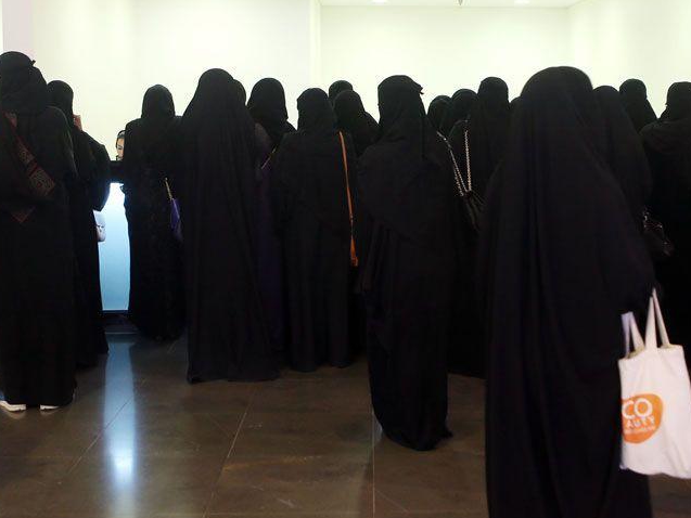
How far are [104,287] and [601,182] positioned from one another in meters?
4.73

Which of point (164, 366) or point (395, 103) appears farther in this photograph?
point (164, 366)

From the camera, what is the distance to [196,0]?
9162mm

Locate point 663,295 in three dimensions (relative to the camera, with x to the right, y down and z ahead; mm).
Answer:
(1892, 217, 5462)

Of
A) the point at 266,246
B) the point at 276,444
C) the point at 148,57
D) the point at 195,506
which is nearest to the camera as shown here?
the point at 195,506

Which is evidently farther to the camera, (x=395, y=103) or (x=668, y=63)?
(x=668, y=63)

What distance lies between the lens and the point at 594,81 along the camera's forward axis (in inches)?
401

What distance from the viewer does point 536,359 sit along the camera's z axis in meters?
2.56

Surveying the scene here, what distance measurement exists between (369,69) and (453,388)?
6.12m

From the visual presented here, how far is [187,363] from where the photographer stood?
572 centimetres

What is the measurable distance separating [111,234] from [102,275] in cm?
30

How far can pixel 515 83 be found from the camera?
10754 millimetres

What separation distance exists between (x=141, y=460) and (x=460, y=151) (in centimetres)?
238

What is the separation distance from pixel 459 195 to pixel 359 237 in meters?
0.62

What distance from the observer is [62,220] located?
15.4 feet

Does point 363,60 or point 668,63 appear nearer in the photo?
point 668,63

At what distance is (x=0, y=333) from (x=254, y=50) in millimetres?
5098

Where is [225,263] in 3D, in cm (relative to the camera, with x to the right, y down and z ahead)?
(-68, 2, 536)

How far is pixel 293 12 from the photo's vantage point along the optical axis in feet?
29.6

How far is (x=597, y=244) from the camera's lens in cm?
242

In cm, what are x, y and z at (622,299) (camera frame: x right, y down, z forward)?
(72, 11, 241)

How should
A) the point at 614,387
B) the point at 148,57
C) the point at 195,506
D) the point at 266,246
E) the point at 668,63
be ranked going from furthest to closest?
1. the point at 148,57
2. the point at 668,63
3. the point at 266,246
4. the point at 195,506
5. the point at 614,387

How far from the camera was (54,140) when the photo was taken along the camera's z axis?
4499 millimetres
